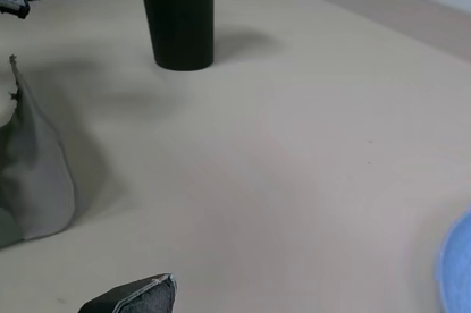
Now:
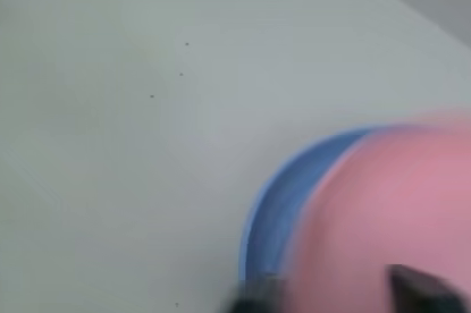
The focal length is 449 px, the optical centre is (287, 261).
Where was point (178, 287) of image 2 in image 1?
[377, 300]
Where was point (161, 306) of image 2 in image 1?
[366, 312]
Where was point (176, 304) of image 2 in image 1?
[376, 311]
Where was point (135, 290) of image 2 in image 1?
[346, 300]
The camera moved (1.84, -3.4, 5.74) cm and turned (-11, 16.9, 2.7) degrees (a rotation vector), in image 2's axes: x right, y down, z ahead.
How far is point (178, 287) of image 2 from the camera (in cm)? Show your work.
In image 1: (377, 300)
Lens distortion: small
Corrected for the turn = (377, 300) rotated by (11, -16.9, -2.7) degrees = (243, 212)
Parallax in y = 212 - 287 = -75 px
Pixels from centre = 212 - 261 = -49 px
Depth = (focal length * move down - pixels from centre * move ahead) / parallax = (449 * (-3.4) - (-49) * 5.74) / (-75) = (-1526.6 - (-281.26)) / (-75) = -1245.34 / (-75) = 16.6 cm
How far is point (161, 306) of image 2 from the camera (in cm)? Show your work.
In image 1: (366, 312)
Lens distortion: small
Corrected for the turn = (366, 312) rotated by (11, -16.9, -2.7) degrees = (232, 224)
Parallax in y = 224 - 306 = -82 px
Pixels from centre = 224 - 261 = -37 px
Depth = (focal length * move down - pixels from centre * move ahead) / parallax = (449 * (-3.4) - (-37) * 5.74) / (-82) = (-1526.6 - (-212.38)) / (-82) = -1314.22 / (-82) = 16.0 cm
